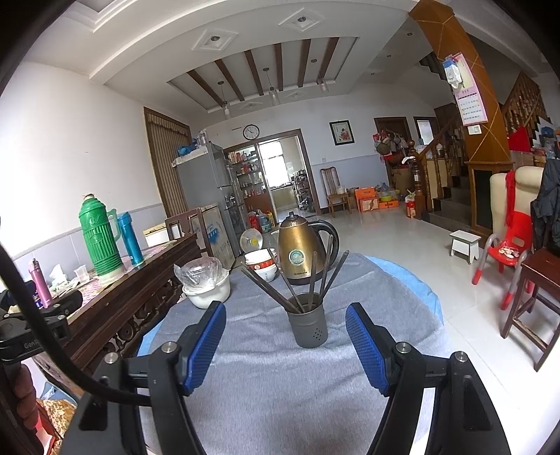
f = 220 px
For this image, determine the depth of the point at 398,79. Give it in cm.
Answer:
I'd estimate 332.1 cm.
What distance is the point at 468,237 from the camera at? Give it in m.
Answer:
It's 1.378 m away.
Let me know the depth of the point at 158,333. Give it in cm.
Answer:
It's roughly 57.9 cm from the lens.
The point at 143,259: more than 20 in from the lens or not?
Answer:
yes
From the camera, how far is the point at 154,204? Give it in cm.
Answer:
Close to 224.8 cm.
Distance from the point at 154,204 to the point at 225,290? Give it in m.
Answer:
Looks like 2.161 m.
